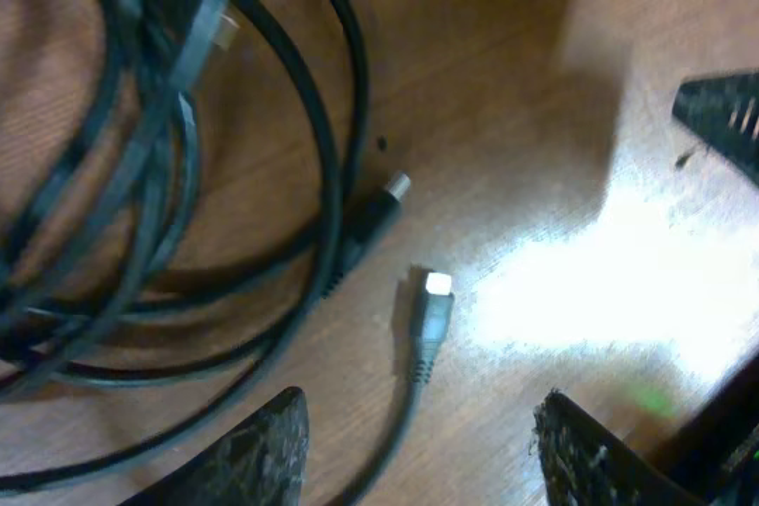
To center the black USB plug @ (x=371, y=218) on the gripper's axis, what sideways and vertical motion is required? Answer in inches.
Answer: Left 0.9 inches, then up 0.3 inches
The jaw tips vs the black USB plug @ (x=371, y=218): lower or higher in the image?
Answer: Lower
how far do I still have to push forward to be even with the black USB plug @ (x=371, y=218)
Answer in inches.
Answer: 3.6 inches
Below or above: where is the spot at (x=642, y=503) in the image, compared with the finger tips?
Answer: Below
